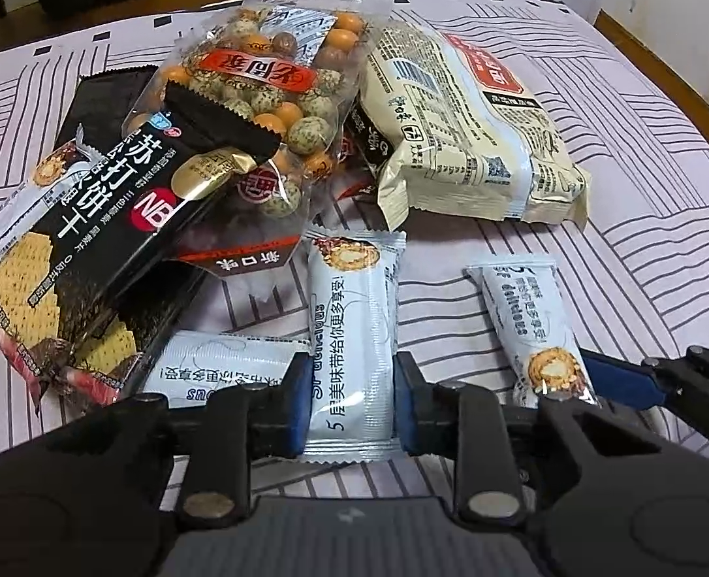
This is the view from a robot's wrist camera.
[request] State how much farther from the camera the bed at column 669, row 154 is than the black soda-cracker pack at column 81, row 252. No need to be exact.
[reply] Estimated 17cm.
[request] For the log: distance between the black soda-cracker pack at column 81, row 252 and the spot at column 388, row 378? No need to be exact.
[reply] ~11cm
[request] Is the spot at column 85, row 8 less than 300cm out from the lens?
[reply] Yes.
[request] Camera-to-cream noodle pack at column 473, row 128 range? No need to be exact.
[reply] Maybe 23cm.
